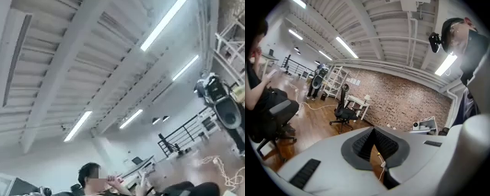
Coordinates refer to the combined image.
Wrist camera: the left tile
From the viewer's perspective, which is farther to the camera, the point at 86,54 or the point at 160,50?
the point at 160,50

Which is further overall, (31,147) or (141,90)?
(141,90)

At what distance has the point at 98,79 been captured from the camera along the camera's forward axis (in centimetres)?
335.3

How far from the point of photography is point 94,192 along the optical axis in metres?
0.824

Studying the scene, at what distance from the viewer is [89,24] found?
1784 millimetres

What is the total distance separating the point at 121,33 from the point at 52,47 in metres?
1.348

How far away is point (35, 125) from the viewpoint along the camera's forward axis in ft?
8.025

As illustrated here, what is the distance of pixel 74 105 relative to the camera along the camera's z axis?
3.478 meters

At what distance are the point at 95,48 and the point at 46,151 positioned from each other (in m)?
3.076

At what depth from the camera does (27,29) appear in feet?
4.136

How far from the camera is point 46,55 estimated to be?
196.6 cm

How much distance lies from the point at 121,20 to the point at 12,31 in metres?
1.835

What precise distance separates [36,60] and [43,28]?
0.502m

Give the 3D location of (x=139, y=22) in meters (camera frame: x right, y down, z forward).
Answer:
(0.378, -1.494, 2.826)

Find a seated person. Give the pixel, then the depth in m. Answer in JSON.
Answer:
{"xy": [157, 195], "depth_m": 0.851}

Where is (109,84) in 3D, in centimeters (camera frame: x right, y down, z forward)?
(-32.4, -35.0, 357.7)

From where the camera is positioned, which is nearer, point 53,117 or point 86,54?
point 86,54

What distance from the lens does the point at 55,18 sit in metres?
1.693
